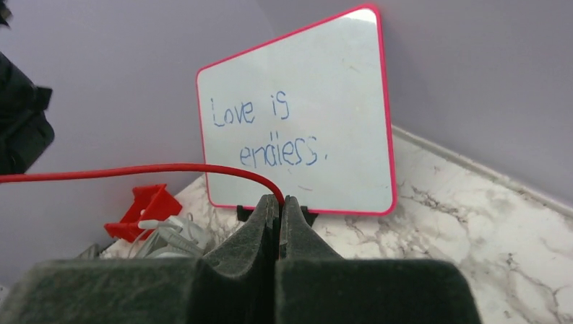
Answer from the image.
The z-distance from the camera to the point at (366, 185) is 45.6 cm.
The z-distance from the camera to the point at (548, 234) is 35.1 cm.
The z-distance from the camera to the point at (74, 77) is 70.2 cm.
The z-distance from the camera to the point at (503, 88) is 34.4 cm.
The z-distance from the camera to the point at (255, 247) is 8.3 cm.
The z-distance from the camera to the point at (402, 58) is 45.7 cm.
